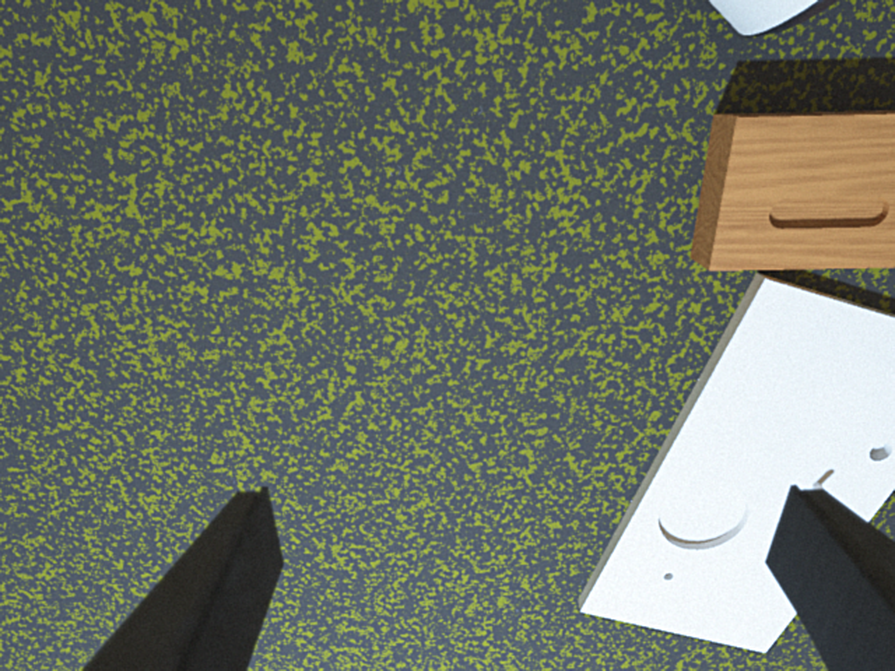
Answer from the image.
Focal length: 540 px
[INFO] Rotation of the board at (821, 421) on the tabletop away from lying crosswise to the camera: 74°
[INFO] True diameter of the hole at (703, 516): 0.05 m
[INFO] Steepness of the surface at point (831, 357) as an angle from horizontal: 0°
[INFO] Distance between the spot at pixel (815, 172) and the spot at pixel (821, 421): 0.12 m
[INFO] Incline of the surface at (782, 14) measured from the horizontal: 66°
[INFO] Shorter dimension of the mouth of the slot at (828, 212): 0.01 m
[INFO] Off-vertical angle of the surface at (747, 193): 90°
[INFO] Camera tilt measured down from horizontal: 66°
